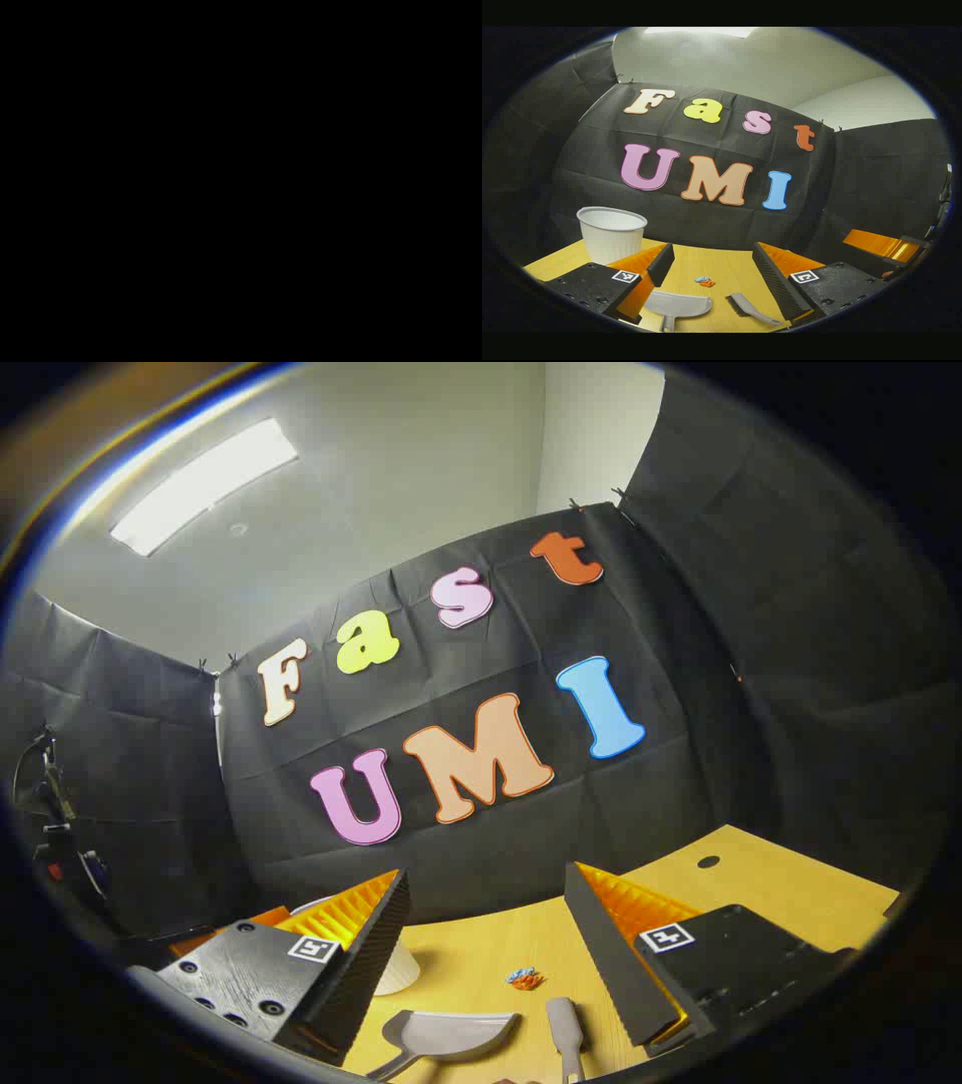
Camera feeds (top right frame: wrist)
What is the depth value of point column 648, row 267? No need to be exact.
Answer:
about 8 cm
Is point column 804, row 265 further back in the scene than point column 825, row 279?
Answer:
yes
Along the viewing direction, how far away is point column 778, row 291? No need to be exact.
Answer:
about 7 cm
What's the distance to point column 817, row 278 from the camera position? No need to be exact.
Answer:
about 6 cm
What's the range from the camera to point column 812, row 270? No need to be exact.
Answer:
about 7 cm
